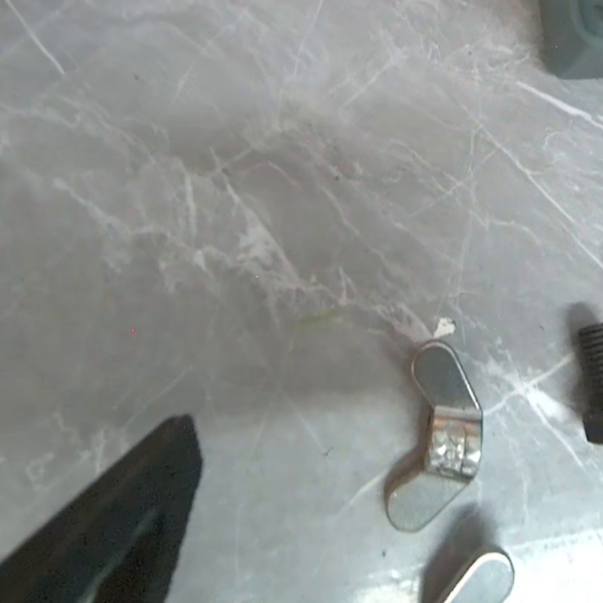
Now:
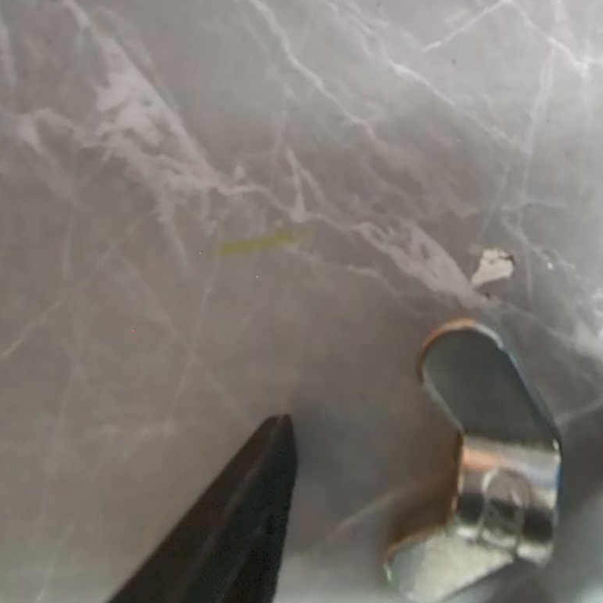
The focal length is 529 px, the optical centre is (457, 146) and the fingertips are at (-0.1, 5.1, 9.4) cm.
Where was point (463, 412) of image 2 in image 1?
[432, 394]
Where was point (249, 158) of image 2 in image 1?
[319, 271]
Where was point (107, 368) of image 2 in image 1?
[228, 396]
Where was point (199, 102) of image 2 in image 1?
[294, 243]
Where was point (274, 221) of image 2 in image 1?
[330, 305]
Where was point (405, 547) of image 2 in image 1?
[400, 489]
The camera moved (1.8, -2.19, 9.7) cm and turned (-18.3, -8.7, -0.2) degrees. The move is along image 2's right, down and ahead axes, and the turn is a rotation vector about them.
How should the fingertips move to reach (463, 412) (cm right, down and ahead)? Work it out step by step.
Same point in image 1: (432, 394)
Lens distortion: small
With the camera's turn undone = (432, 394) rotated by (18.3, 8.7, 0.2) degrees = (511, 210)
Shift in y = 210 - 412 = -202 px
Pixels from centre = 210 - 146 = 64 px
Depth = (focal length * move down - pixels from centre * move ahead) / shift = (529 * (-2.19) - 64 * 9.7) / (-202) = (-1158.51 - 620.8) / (-202) = -1779.31 / (-202) = 8.8 cm
Right of the camera: about 0.1 cm
Down from the camera: about 4.2 cm
Offset = (right, down, depth) - fingertips = (0.1, 4.2, 8.8) - (-0.1, 5.1, 9.4) = (0.2, -0.9, -0.6) cm
Would closing now pinch that exact spot? maybe
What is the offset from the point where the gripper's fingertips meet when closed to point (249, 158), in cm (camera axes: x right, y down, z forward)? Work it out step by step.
Same point in image 1: (319, 271)
Lens distortion: small
With the camera's turn undone = (319, 271) rotated by (18.3, 8.7, 0.2) degrees = (405, 98)
Shift in x = 405 - 249 = 156 px
Pixels from centre = 405 - 457 = -52 px
Depth = (focal length * move right - pixels from centre * move ahead) / shift = (529 * 1.8 - (-52) * 9.7) / 156 = (952.2 - (-504.4)) / 156 = 1456.6 / 156 = 9.3 cm
Right of the camera = (x - centre x) * depth / focal length = (249 - 457) * 9.3 / 529 = -3.7 cm
Down from the camera = (y - centre y) * depth / focal length = (158 - 146) * 9.3 / 529 = 0.2 cm
Offset = (right, down, depth) - fingertips = (-3.7, 0.2, 9.3) - (-0.1, 5.1, 9.4) = (-3.6, -4.9, -0.1) cm
Would closing now pinch that exact spot? no
